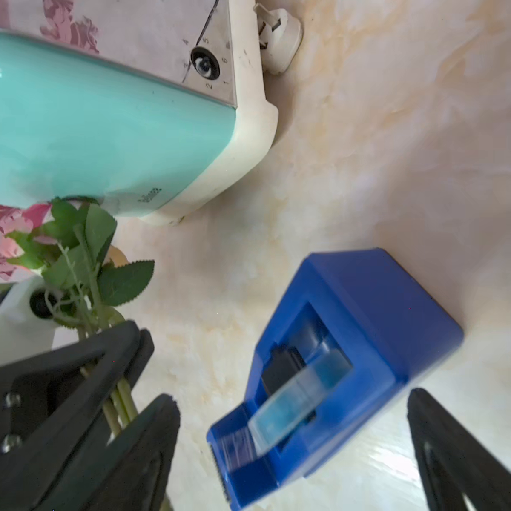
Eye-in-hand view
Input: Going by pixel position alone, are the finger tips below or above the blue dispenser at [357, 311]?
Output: below
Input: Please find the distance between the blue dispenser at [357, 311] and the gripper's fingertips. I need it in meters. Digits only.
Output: 0.040
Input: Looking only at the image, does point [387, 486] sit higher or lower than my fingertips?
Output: lower
